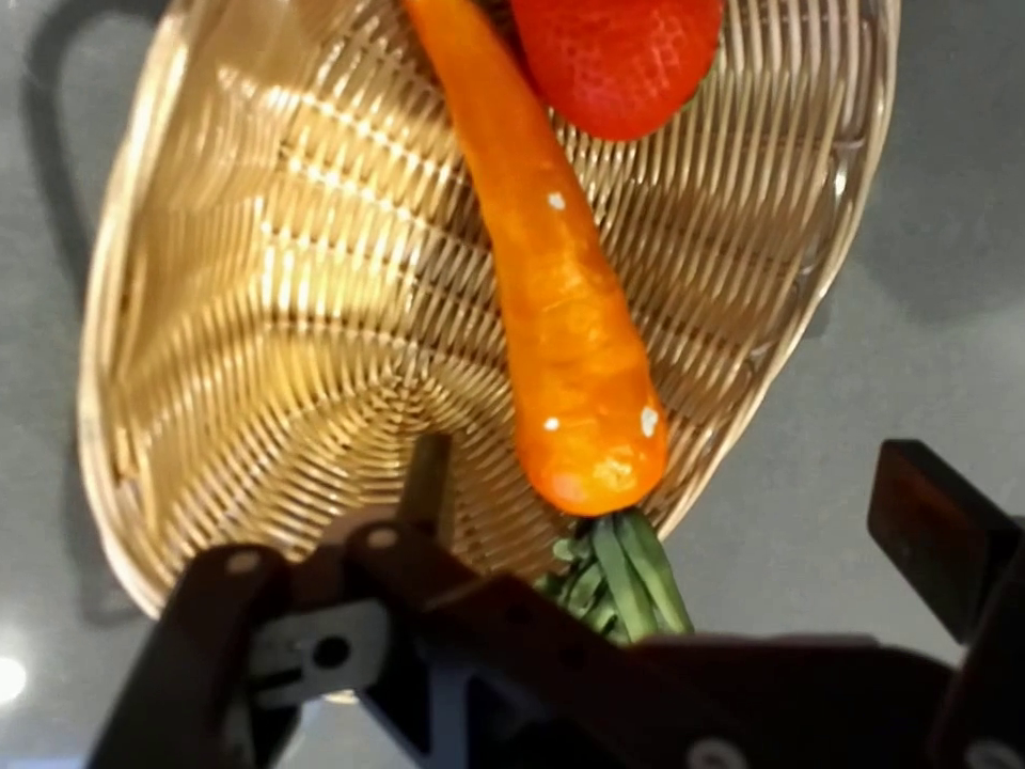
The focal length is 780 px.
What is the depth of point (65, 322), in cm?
18.8
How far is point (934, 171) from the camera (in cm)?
27.6
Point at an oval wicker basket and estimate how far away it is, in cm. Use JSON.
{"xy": [319, 354], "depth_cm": 21.2}
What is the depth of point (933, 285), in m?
0.30
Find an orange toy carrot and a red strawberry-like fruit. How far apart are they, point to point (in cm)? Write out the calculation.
Orange toy carrot: at (567, 354), depth ≈ 18.8 cm
Red strawberry-like fruit: at (618, 65), depth ≈ 16.8 cm
Offset in the image plane ≈ 6.2 cm
Depth offset = 18.8 − 16.8 = 2.0 cm
Distance = √(offset in the image plane² + depth offset²) = √(6.2² + 2.0²) = 6.5 cm
